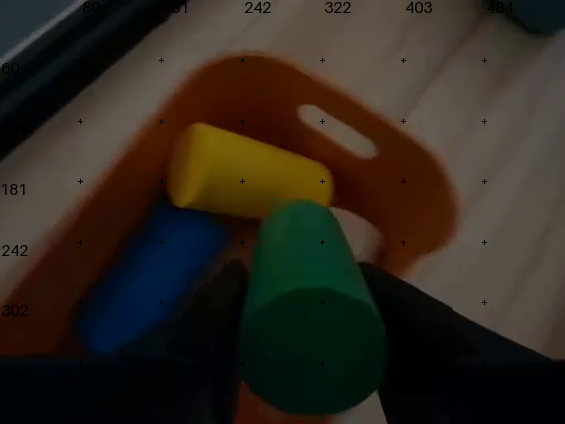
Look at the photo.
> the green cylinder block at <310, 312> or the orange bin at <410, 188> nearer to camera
the green cylinder block
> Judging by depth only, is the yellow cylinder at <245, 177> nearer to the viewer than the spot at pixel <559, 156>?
yes
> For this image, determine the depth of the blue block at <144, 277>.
approximately 0.128 meters
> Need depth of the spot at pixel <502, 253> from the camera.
approximately 0.184 meters
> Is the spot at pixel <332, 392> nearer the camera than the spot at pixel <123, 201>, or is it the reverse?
the spot at pixel <332, 392>
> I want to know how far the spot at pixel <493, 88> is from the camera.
approximately 0.210 meters
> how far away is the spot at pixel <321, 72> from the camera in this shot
approximately 0.197 meters
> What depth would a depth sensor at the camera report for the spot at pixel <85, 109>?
approximately 0.174 meters
